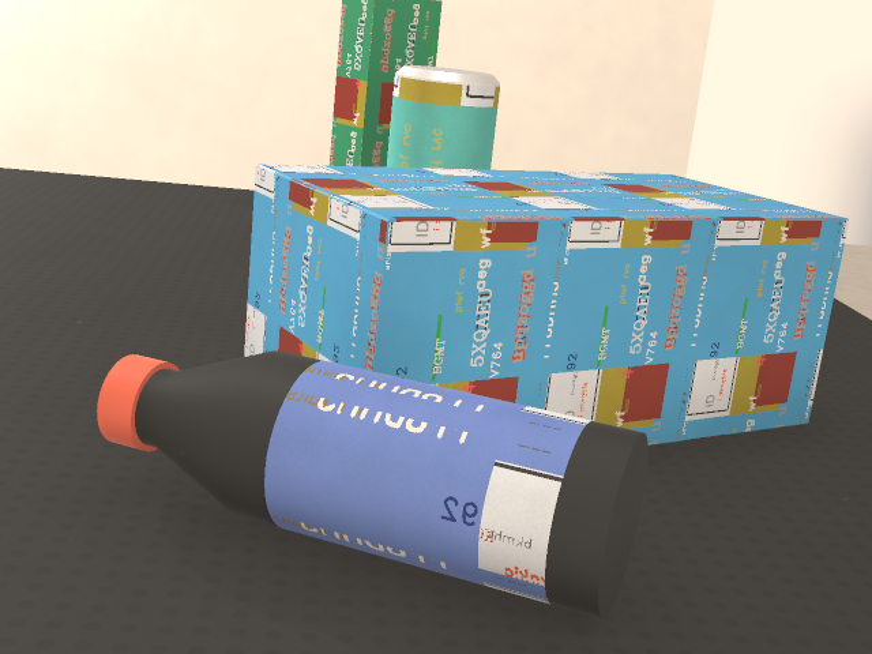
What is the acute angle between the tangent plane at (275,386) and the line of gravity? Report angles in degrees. roughly 57 deg
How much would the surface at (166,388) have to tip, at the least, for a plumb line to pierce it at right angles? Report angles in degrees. roughly 46 deg
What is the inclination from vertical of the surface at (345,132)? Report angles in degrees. roughly 0 deg
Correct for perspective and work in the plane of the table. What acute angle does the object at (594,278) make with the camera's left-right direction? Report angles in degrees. roughly 31 deg
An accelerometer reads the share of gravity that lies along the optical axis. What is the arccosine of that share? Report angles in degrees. roughly 75 deg
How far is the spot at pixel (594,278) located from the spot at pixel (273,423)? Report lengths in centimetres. roughly 14.8 centimeters
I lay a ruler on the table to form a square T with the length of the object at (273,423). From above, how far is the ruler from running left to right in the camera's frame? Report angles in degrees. roughly 70 deg
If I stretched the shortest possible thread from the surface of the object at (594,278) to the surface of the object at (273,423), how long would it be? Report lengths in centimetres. roughly 1.1 centimeters
